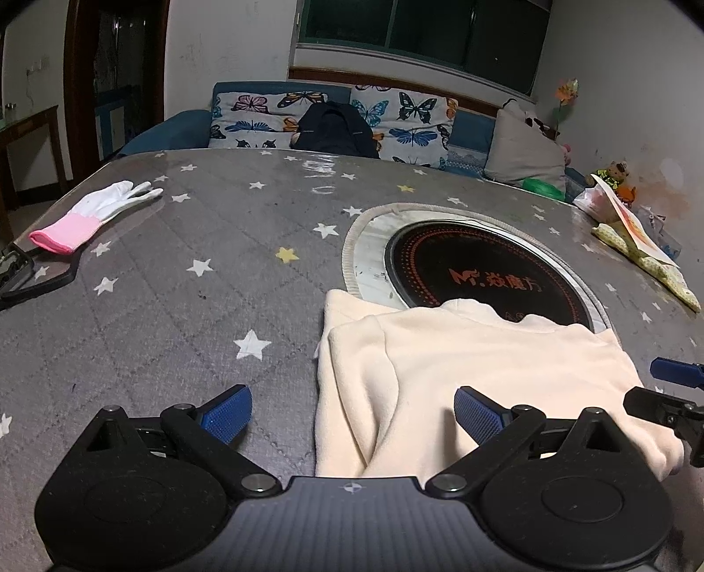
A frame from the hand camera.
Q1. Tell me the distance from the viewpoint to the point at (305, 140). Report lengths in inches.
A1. 52.4 inches

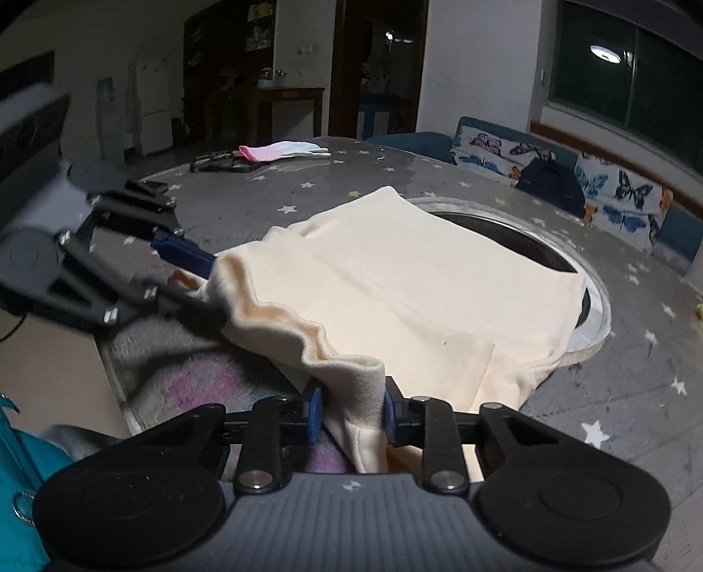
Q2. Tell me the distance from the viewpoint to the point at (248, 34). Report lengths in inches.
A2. 100.8 inches

